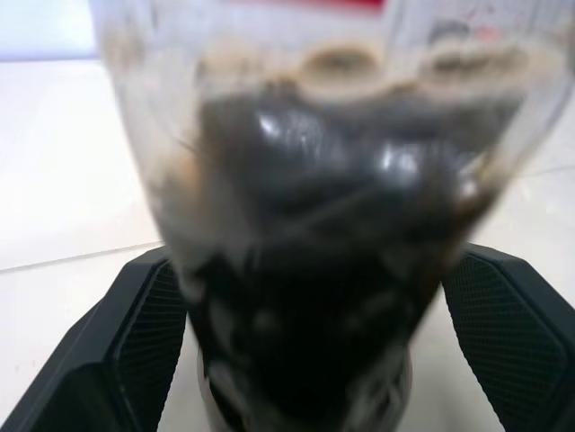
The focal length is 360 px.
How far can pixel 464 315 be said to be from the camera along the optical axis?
0.084 m

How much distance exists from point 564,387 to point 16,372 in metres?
0.141

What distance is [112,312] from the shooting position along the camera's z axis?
0.063 meters

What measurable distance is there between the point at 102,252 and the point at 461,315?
14.3 centimetres

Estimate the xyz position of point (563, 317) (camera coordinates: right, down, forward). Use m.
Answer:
(0.050, 0.018, 0.063)

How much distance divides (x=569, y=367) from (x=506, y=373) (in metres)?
0.014

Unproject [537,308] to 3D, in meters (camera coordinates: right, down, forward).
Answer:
(0.046, 0.017, 0.064)

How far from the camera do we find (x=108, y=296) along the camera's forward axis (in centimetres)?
6.7

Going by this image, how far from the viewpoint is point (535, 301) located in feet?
0.215

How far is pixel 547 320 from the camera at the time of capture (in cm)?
6.2

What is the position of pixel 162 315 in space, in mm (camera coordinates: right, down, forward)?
(-26, 20, 74)

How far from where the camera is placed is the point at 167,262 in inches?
3.07

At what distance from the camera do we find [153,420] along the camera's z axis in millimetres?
69

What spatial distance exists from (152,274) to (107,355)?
0.019 metres

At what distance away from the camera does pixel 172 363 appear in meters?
0.079

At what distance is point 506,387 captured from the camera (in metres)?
0.070
